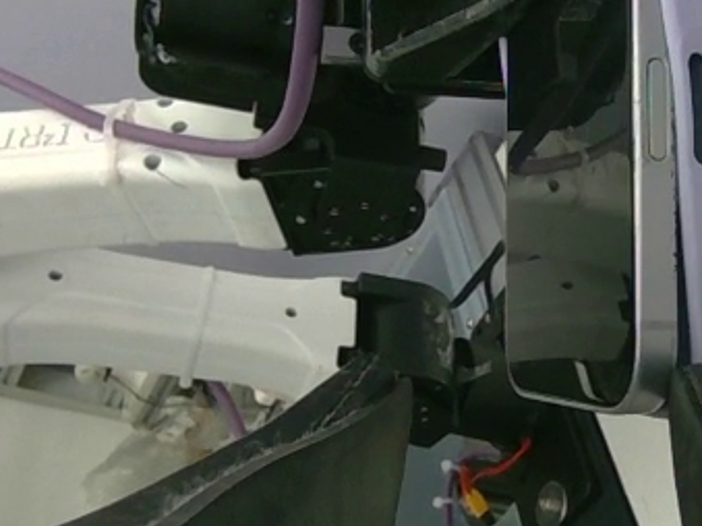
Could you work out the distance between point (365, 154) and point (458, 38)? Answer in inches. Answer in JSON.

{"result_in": 6.1}

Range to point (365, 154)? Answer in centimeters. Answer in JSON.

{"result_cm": 37.2}

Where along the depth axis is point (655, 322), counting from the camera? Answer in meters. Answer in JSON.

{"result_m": 0.144}

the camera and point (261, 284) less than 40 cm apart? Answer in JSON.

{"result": false}

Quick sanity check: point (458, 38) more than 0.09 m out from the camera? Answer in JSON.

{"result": true}

